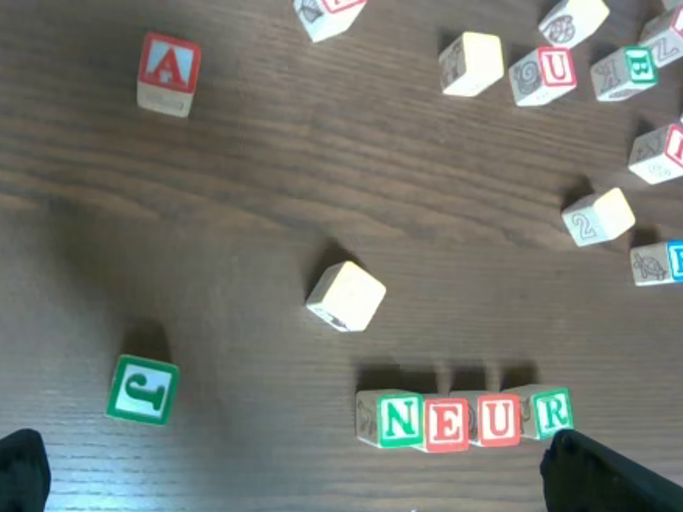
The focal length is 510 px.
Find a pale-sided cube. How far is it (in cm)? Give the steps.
Pixel: (472, 67)
Opposite edges: (441, 64), (503, 64)
Size in pixels = 503 - 441 = 62 px
Physical size ≈ 4.1 cm
Distance from the camera = focal length · physical size / size in pixels = 510 · 4.1 / 62 = 33.7 cm
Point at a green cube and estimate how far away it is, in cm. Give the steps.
Pixel: (143, 386)
Opposite edges: (136, 421), (150, 360)
Size in pixels = √((150 - 136)² + (421 - 360)²) = 63 px
Physical size ≈ 3.0 cm
Distance from the camera = focal length · physical size / size in pixels = 510 · 3.0 / 63 = 24.3 cm
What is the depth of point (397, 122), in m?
0.35
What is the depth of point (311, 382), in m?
0.31
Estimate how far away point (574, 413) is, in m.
0.37
